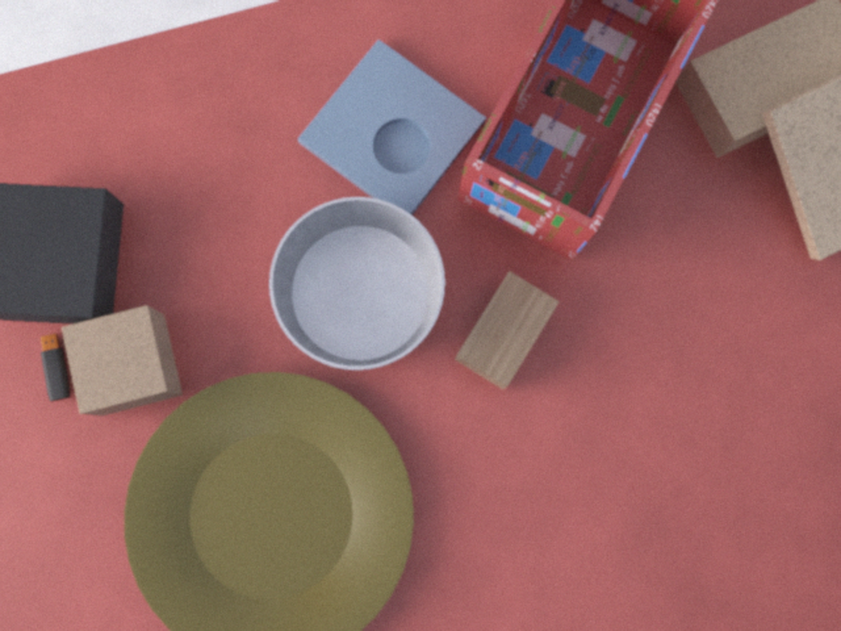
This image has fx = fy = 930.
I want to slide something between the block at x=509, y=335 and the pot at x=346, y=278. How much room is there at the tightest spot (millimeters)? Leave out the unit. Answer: 28
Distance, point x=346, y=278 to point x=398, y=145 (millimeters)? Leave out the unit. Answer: 118
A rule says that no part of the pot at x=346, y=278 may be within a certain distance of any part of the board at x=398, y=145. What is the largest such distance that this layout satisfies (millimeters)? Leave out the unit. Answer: 11
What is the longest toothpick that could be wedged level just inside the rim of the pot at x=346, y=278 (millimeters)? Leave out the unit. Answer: 124
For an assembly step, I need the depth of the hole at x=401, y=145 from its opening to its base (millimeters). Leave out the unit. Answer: 9
